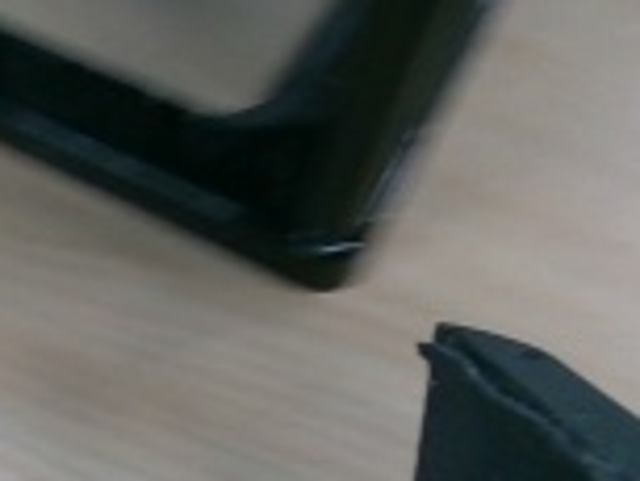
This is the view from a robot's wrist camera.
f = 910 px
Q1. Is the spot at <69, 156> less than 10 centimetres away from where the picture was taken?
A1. no

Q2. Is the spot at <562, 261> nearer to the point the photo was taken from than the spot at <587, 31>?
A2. yes

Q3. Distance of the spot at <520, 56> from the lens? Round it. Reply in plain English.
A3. Roughly 28 centimetres from the viewpoint.

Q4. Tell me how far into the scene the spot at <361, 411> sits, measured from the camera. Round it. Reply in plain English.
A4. 20 centimetres.

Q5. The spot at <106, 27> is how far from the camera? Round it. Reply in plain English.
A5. That's 25 centimetres.

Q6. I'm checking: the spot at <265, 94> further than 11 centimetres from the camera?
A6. yes

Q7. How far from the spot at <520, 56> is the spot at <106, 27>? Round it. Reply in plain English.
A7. Somewhere around 12 centimetres.

